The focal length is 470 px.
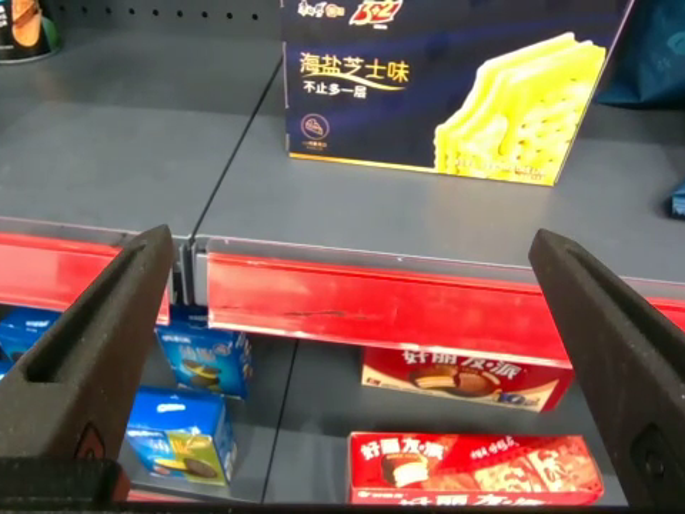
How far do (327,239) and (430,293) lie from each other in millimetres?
59

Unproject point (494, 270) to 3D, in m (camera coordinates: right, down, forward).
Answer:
(0.075, 0.007, 0.233)

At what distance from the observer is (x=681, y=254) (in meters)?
0.241

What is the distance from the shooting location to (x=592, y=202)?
0.898ft

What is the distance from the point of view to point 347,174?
0.943 ft

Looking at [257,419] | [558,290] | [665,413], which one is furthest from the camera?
[257,419]

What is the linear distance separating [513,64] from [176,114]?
0.771 feet

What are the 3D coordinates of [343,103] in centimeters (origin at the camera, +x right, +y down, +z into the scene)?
(0.0, -9.0, 27.0)

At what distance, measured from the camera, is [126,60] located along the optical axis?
0.413 metres

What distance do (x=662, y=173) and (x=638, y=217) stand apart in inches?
2.24

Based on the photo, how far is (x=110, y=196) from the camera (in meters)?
0.266

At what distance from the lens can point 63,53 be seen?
424 mm

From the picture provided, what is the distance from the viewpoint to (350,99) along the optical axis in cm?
26.7

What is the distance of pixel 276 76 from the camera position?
0.398 m

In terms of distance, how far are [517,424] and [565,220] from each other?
43.4 centimetres

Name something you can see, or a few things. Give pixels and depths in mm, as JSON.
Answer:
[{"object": "dark-blue cracker box", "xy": [453, 86], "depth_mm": 253}]

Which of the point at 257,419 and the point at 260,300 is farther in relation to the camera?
the point at 257,419

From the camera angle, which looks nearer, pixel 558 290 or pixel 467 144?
pixel 558 290
